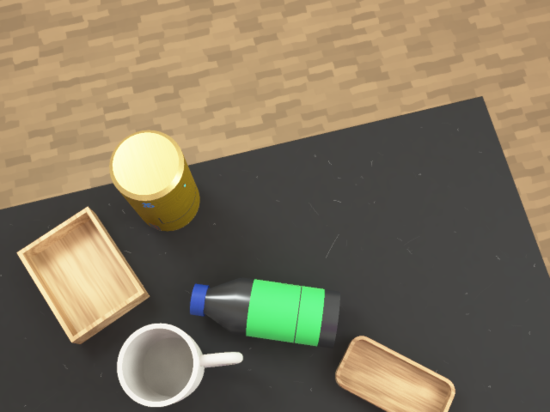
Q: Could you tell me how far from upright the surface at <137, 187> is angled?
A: 90°
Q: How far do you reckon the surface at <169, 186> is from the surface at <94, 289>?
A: 16.5 cm
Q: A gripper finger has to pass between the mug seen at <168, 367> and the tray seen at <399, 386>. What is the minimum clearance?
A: 9.2 cm
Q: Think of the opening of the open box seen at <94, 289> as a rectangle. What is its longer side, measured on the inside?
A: 9.9 cm
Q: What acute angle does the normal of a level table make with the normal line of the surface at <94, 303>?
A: 0°
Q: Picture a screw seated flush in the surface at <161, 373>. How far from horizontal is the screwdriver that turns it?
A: 90°
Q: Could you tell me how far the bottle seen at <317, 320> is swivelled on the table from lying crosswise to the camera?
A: 8°
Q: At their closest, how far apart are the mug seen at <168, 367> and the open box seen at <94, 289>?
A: 3.7 cm
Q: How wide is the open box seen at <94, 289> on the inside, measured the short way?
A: 7.4 cm
